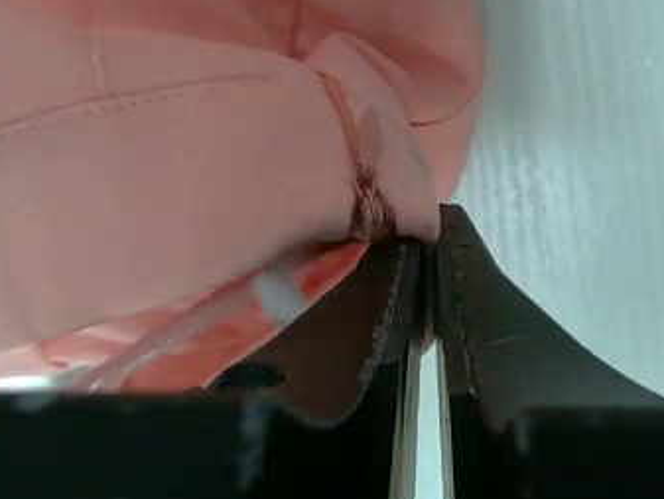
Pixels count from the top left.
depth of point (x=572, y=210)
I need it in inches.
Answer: 7.9 inches.
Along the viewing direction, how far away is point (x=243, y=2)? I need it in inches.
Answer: 8.0 inches.
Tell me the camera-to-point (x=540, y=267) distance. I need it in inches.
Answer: 8.2 inches.
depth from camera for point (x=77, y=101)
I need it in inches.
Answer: 8.2 inches.
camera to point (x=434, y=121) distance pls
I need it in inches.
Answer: 7.6 inches.
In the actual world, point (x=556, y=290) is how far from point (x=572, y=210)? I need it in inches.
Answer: 1.0 inches.
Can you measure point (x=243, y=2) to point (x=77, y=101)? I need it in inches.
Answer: 2.0 inches.
